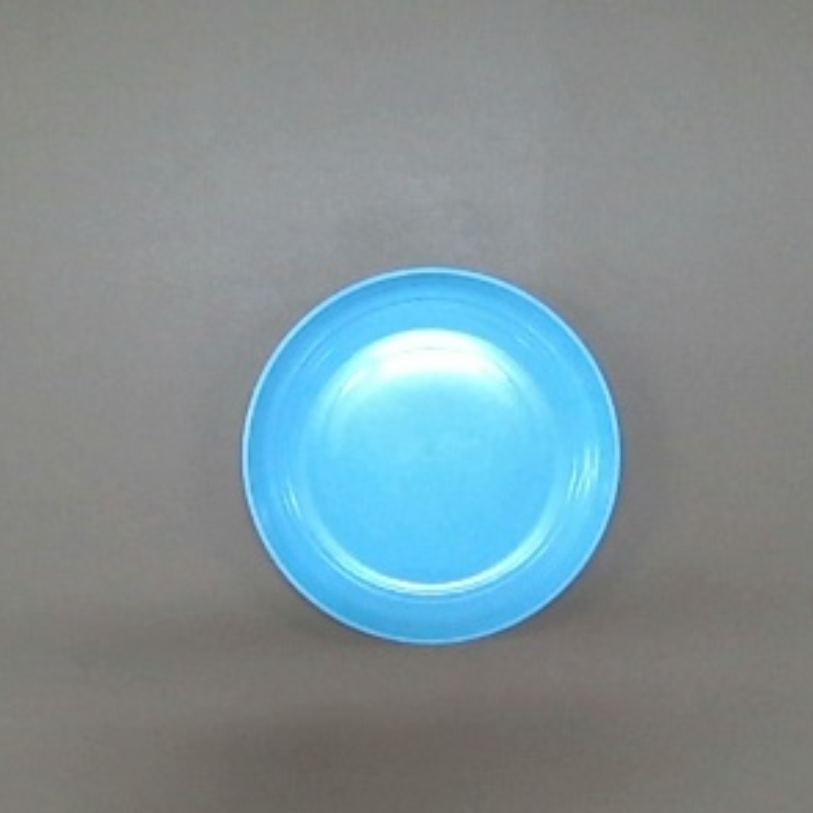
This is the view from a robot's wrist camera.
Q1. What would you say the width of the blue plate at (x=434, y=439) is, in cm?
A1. 20 cm

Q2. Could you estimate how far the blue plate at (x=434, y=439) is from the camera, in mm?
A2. 578 mm

